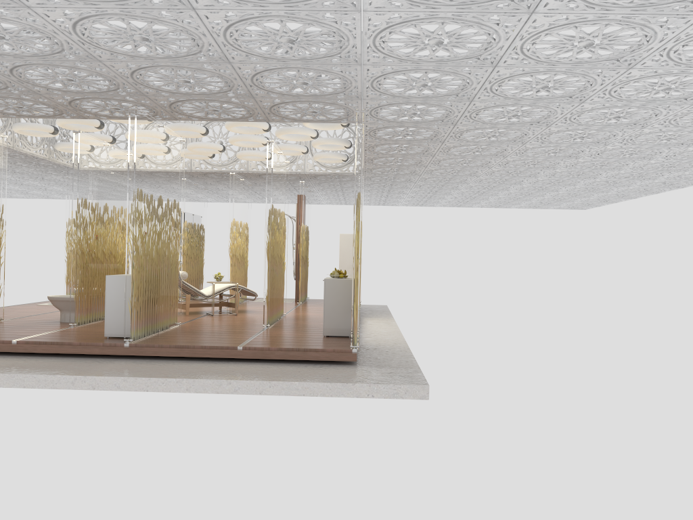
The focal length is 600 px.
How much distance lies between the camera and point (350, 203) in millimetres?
19522

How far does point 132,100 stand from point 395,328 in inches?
213

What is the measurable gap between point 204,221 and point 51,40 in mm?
9193

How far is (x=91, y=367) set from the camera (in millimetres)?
6035

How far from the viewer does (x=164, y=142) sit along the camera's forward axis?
7.55 metres

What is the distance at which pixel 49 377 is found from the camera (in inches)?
221

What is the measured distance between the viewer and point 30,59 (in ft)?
18.5

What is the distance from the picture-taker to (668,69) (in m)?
5.53

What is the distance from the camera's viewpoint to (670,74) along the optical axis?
566cm

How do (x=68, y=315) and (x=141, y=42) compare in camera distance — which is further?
(x=68, y=315)

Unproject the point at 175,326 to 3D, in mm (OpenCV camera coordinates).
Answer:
(-2323, 906, 8158)

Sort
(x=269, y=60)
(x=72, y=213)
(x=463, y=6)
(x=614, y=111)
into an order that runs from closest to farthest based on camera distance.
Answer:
1. (x=463, y=6)
2. (x=269, y=60)
3. (x=614, y=111)
4. (x=72, y=213)

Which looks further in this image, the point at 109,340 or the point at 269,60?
the point at 109,340

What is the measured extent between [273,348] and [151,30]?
3373mm

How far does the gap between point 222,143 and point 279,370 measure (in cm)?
804

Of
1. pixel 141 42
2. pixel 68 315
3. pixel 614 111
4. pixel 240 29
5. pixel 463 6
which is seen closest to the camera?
pixel 463 6

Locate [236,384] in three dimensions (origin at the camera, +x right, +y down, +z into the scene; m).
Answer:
(-1.02, 1.16, 5.56)

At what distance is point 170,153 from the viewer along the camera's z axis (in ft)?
25.5

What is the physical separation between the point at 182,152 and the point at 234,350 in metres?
3.22

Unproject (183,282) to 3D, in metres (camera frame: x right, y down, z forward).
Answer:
(-2.66, 0.37, 9.82)

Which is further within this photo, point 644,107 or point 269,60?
point 644,107

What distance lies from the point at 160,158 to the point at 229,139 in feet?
10.9

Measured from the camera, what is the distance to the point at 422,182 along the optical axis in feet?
45.6
